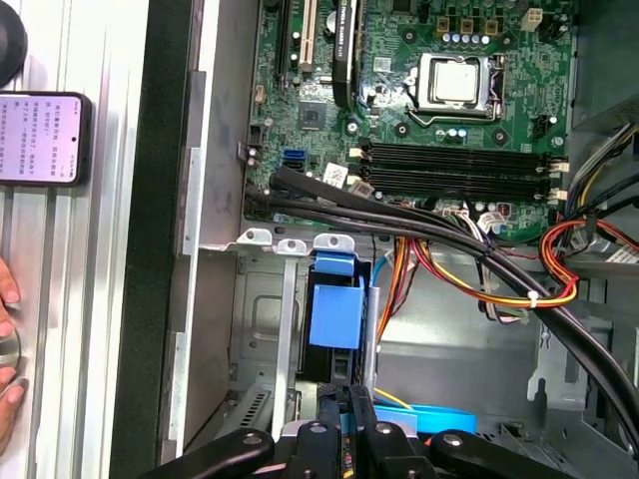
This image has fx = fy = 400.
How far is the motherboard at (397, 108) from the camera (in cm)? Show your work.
True span ~ 24.4 cm
Opposite edges: (253, 97), (567, 122)
Apparent span = sqrt((567 - 253)**2 + (122 - 97)**2) = 315 px
Distance = focal length * true span / apparent span = 400 * 24.4 / 315 = 31.0 cm
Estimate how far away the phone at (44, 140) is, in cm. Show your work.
True span ~ 7.8 cm
Opposite edges: (44, 184), (46, 92)
Apparent span = sqrt((46 - 44)**2 + (184 - 92)**2) = 92 px
Distance = focal length * true span / apparent span = 400 * 7.8 / 92 = 33.9 cm
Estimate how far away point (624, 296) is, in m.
0.227
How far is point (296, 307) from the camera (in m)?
0.175
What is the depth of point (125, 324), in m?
0.155
